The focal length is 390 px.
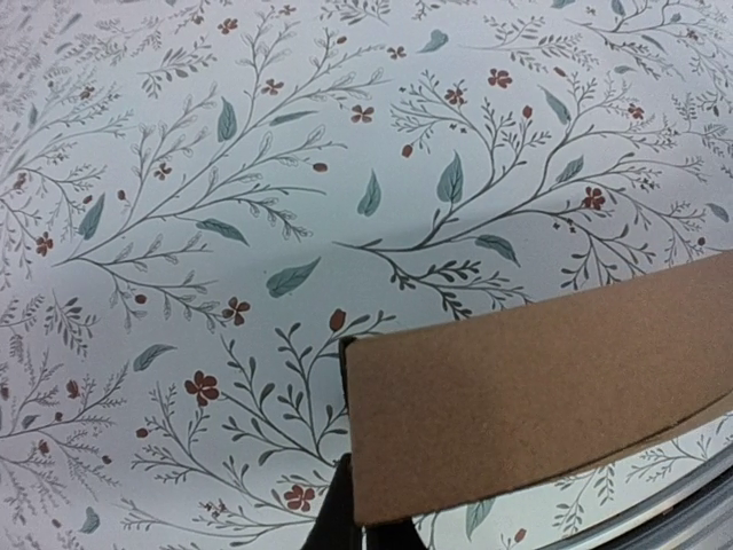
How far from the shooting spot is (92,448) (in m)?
0.185

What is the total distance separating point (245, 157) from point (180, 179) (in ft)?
0.143

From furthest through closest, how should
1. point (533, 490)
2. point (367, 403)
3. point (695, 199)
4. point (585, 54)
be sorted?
1. point (585, 54)
2. point (695, 199)
3. point (533, 490)
4. point (367, 403)

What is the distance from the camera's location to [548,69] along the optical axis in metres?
0.221

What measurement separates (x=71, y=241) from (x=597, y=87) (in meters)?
0.374

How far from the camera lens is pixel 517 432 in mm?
68

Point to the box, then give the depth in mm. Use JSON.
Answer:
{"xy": [538, 390], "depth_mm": 76}

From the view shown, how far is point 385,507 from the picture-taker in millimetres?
62

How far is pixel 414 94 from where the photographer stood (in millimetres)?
220

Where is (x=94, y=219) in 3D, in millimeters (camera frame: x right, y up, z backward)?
(-176, 33, -214)

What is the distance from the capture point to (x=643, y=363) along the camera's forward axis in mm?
76

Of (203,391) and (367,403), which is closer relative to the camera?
(367,403)

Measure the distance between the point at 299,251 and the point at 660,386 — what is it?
6.76 inches

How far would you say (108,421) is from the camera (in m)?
0.188

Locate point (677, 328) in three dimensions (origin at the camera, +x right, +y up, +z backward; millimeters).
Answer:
(84, -16, -80)

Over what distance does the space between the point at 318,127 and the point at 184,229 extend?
0.098m

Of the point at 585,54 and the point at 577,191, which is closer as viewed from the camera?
the point at 577,191

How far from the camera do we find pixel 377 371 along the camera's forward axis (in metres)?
0.089
